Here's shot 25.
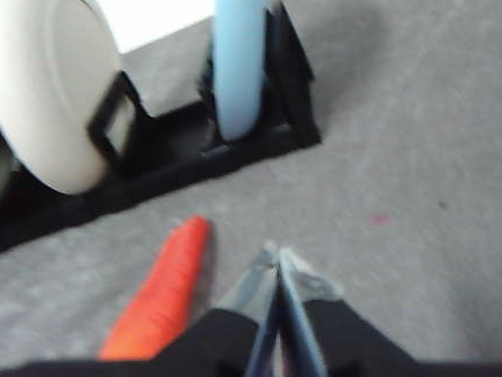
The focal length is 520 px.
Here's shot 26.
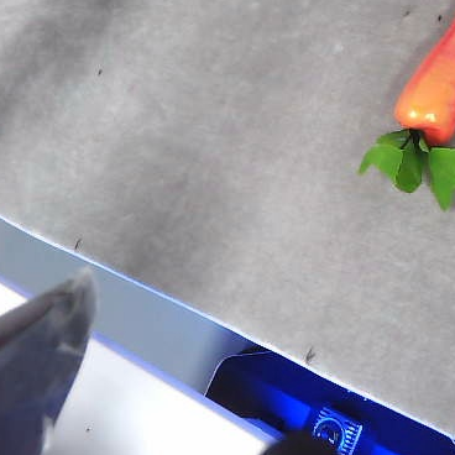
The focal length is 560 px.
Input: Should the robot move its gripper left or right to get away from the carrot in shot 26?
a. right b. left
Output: b. left
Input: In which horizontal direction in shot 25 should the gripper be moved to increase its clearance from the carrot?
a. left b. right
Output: b. right
